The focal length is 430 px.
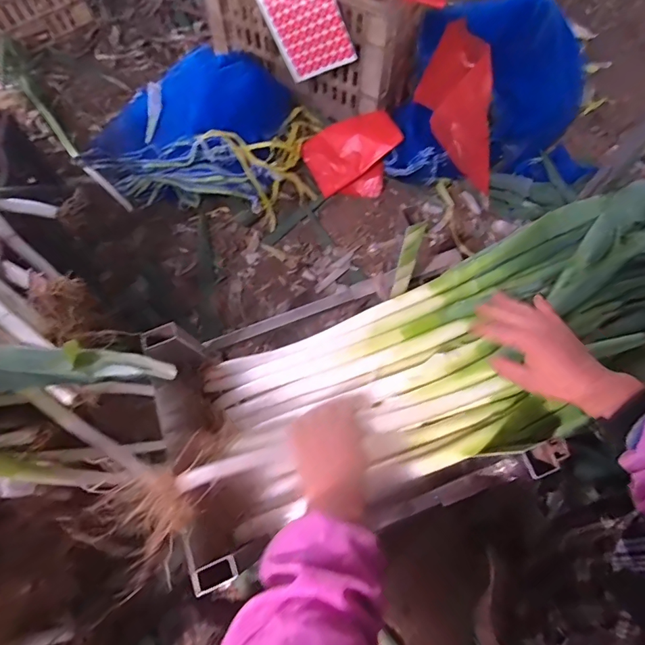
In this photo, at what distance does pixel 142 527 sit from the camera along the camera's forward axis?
466mm

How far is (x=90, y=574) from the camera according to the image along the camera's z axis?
62.4 cm

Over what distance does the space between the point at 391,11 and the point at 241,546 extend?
0.971 meters

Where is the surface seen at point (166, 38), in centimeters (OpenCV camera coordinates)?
(-43.5, -79.8, 118.0)

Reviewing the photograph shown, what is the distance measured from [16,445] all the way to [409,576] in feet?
2.043

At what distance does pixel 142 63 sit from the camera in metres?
1.154

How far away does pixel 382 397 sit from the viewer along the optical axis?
1.925 ft

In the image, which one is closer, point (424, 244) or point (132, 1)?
point (424, 244)

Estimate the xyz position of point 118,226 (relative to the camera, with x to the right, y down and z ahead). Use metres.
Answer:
(-0.460, -0.221, 0.988)

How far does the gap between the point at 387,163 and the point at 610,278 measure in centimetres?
54.8

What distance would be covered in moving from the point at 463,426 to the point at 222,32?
1049 mm

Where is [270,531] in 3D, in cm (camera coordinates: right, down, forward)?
(-6.5, 26.3, 57.2)

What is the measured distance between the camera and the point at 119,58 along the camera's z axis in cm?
115.6

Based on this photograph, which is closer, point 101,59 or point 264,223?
point 264,223

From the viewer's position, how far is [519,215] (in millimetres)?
902

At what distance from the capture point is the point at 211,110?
96.8 centimetres

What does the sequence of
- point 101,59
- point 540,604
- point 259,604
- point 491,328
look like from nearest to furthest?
point 259,604 < point 491,328 < point 540,604 < point 101,59

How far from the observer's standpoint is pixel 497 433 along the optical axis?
1.774 ft

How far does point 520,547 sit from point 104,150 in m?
1.159

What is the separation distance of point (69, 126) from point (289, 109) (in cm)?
55.0

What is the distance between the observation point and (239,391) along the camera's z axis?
64.9 cm

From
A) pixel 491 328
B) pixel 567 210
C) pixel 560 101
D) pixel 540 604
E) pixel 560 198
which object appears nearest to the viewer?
pixel 491 328

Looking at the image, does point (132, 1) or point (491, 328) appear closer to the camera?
point (491, 328)
